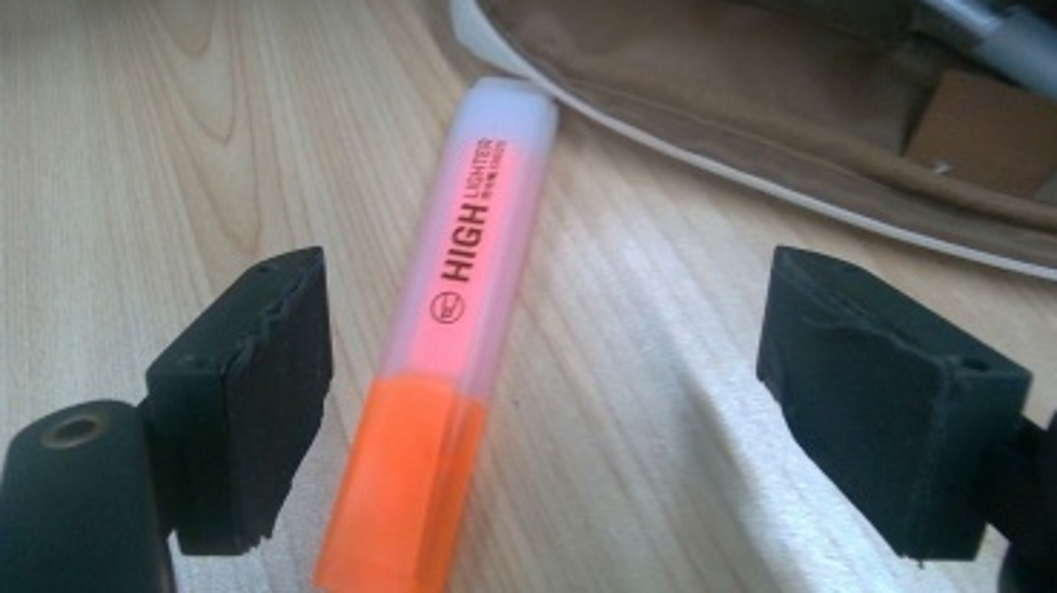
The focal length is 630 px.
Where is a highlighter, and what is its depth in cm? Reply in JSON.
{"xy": [396, 514], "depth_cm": 11.4}
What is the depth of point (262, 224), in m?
0.164
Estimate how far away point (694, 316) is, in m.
0.137
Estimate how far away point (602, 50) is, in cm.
16.0
